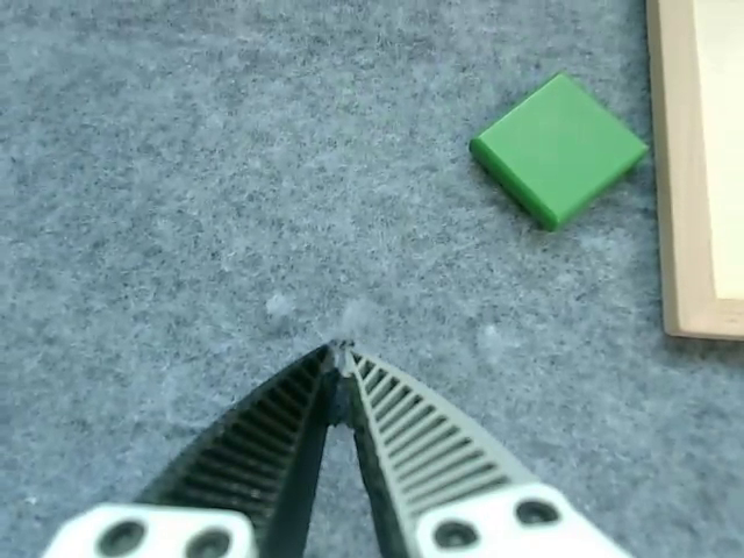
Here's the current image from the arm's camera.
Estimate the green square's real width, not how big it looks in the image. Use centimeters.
3.5
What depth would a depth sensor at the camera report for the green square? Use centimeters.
14.7
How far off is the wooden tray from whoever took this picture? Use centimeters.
15.2
